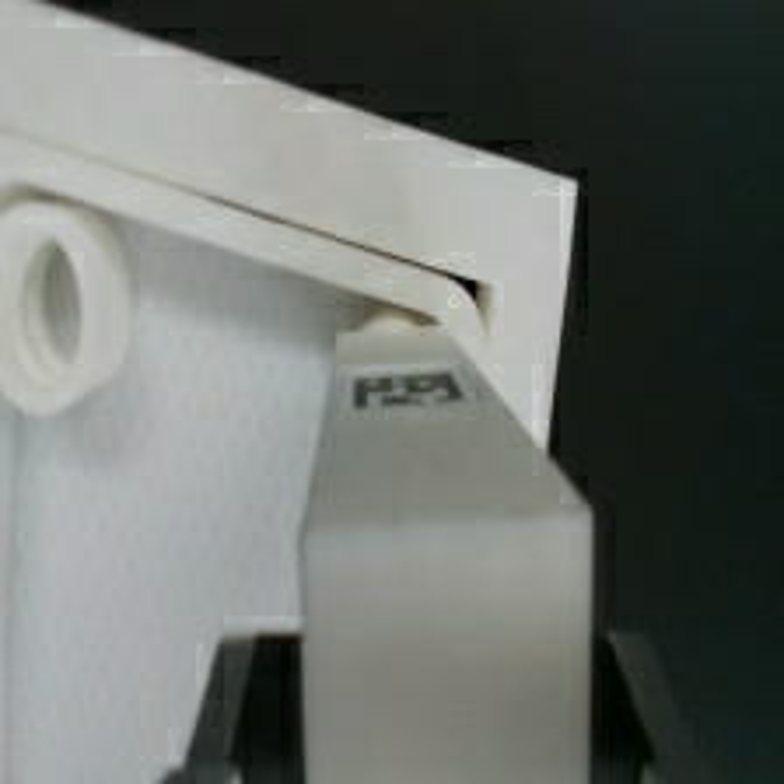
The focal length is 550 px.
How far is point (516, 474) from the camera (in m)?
0.073
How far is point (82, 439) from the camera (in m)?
0.183
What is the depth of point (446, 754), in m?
0.067
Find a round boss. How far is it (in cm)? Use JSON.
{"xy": [43, 299], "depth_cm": 17.2}
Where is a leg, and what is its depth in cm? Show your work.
Location: (439, 544)
Edges: (302, 551), (589, 551)
Size in the image = 589 - 302 = 287 px
True size: about 3.4 cm
Distance from the camera = focal length * true size / size in the image = 550 * 3.4 / 287 = 6.5 cm
